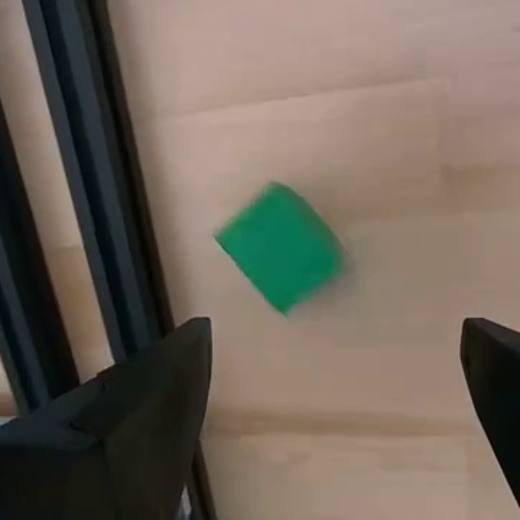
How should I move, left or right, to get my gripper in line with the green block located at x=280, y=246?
left
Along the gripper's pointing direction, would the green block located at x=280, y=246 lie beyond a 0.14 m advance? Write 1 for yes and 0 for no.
0
